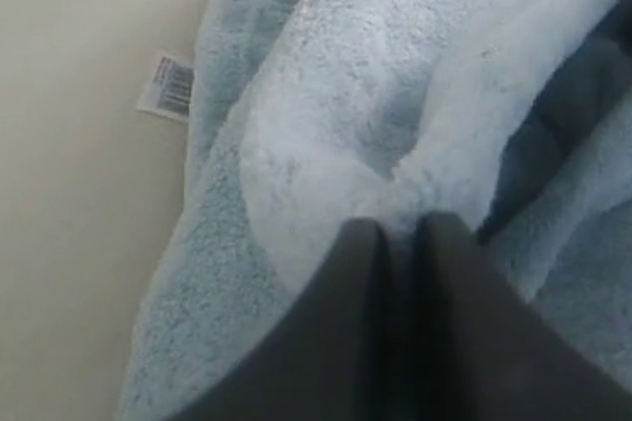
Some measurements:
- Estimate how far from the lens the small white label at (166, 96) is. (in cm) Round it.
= 33
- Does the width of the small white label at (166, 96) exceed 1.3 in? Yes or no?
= no
